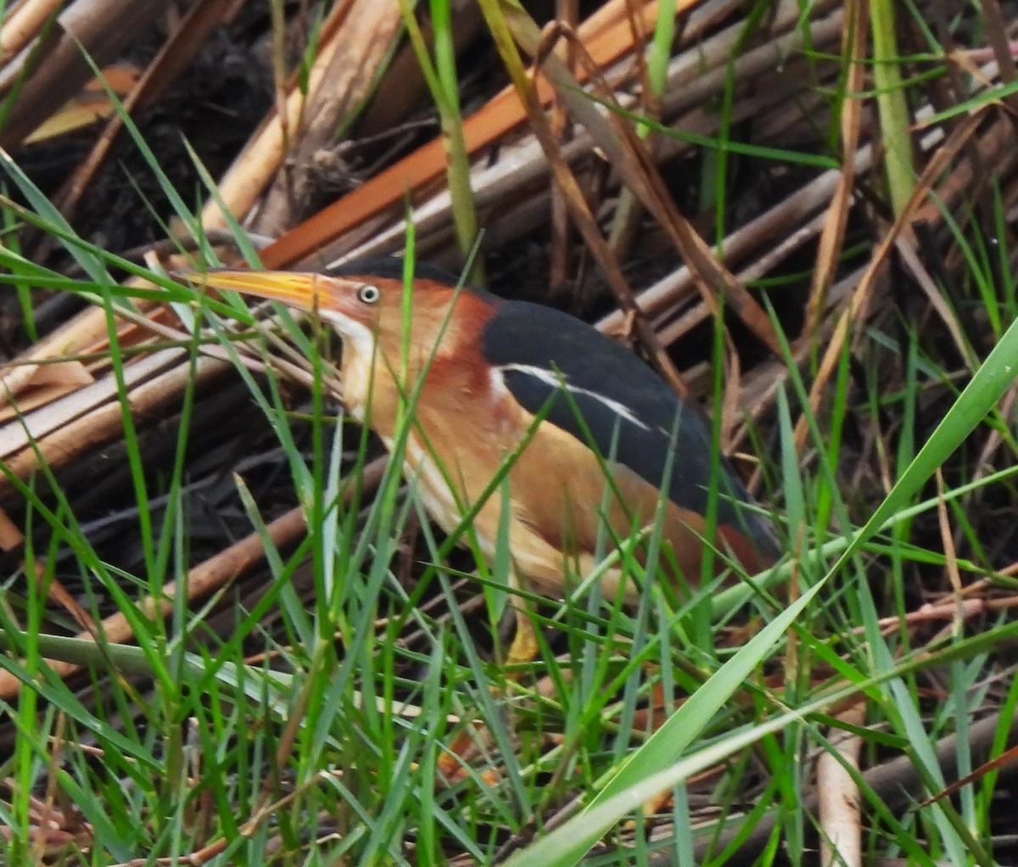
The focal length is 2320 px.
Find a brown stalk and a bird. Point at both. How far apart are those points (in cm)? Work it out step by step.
Brown stalk: at (876, 268), depth: about 76.1 cm
Bird: at (521, 423), depth: about 79.2 cm
Gap in the image plane: about 12.7 cm
Depth gap = 79.2 - 76.1 = 3.1 cm
Distance = sqrt(gap in the image plane^2 + depth gap^2) = sqrt(12.7^2 + 3.1^2) = 13.1 cm
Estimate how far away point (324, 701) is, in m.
0.57
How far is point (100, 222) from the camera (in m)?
0.90
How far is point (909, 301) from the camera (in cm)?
80.1
